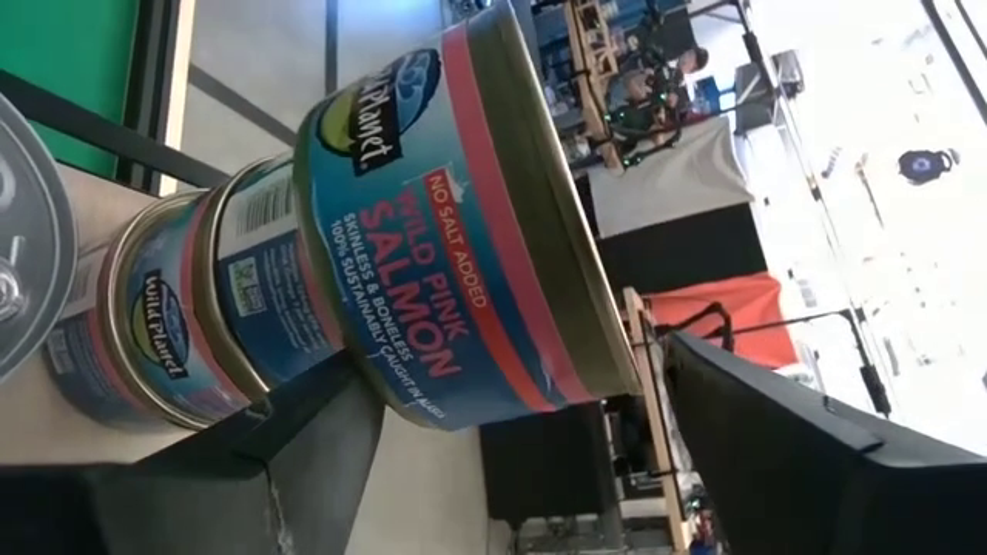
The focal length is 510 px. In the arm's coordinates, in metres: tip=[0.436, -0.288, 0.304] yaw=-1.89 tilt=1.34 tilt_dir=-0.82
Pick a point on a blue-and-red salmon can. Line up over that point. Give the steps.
Blue-and-red salmon can: pixel (449, 262)
Spot straight below the gripper: (92, 458)
Gap right in the picture ≈ -0.032 m (measured in the arm's xy plane; from this camera angle, the point appears right of the landing spot)
Gap up in the picture ≈ 0.004 m
Picture right, in the arm's axes = (cos(yaw), sin(yaw)) = (cos(-1.89), sin(-1.89)) = (-0.314, -0.949)
Picture up, in the arm's axes = (-sin(yaw), cos(yaw)) = (0.949, -0.314)
Move = gap right · picture right + gap up · picture up = -0.032 · (-0.314, -0.949) + 0.004 · (0.949, -0.314) = (0.014, 0.029) m
New position = tip + move = (0.436, -0.288) + (0.014, 0.029) = (0.450, -0.259) m
Length of the move = √(0.014² + 0.029²) = 0.032 m
Already lined up (within 0.02 m)? 0.032 ≥ 0.02, so no
